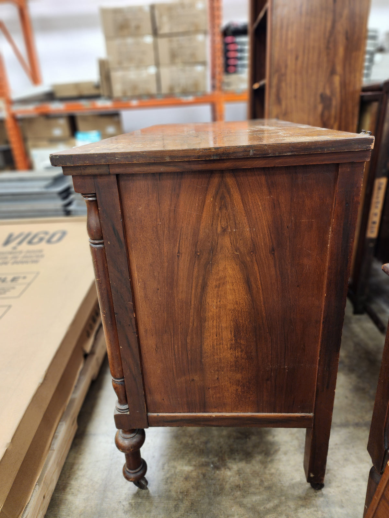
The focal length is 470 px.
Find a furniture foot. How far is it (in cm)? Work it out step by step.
Position in the image: (133, 455)
Endpoints: (127, 430), (139, 488)
Size in pixels = sqrt((139 - 127)**2 + (488 - 430)**2) = 59 px
Actual size ~ 14.2 cm
Depth = focal length * actual size / size in pixels = 470 * 14.2 / 59 = 113.1 cm
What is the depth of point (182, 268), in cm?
97.7
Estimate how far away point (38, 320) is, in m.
1.317
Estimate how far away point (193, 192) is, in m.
0.933
